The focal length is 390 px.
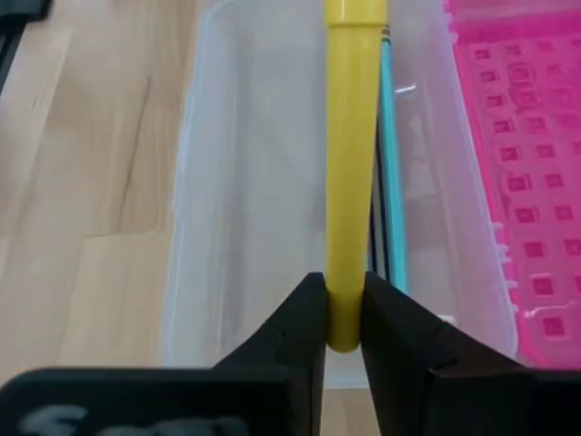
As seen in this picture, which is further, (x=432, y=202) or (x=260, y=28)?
(x=260, y=28)

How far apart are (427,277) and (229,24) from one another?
209mm

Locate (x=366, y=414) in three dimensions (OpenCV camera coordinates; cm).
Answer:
(3.1, 8.2, 16.1)

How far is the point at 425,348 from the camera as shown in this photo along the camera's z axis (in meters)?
0.064

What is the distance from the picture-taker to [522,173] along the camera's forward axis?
18.8 centimetres

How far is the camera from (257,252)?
19.8 cm

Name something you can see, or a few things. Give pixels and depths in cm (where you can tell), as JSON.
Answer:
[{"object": "clear box", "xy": [239, 182]}, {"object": "yellow pencil", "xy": [350, 158], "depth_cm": 7.8}]

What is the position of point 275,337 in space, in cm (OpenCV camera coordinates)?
(-0.3, 2.1, 6.8)

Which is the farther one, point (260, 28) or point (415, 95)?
point (260, 28)

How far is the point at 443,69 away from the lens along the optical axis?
0.629ft

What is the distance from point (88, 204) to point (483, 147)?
21.8 centimetres

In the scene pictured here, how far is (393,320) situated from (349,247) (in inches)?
0.73

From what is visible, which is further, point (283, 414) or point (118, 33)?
point (118, 33)

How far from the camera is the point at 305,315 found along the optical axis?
0.077m

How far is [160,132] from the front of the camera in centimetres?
24.1

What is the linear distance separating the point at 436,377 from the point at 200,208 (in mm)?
174

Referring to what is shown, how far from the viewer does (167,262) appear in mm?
205

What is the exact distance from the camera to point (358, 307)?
0.092 meters
